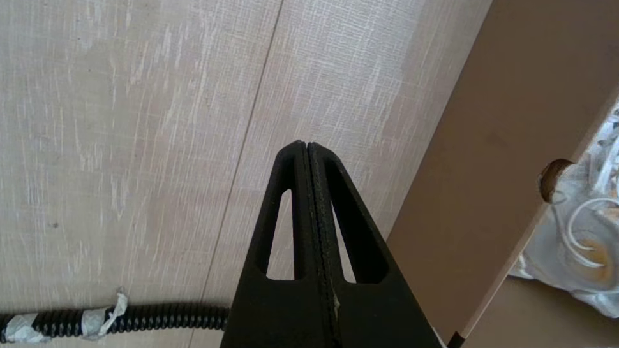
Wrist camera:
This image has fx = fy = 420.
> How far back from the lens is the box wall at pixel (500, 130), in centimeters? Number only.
29.3
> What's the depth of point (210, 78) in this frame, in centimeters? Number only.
27.7
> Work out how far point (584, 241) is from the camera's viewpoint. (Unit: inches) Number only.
13.2
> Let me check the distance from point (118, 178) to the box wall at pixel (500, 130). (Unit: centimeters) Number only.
26.8
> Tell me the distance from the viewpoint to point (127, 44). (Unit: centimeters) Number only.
25.0
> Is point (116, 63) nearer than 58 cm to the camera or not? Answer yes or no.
yes
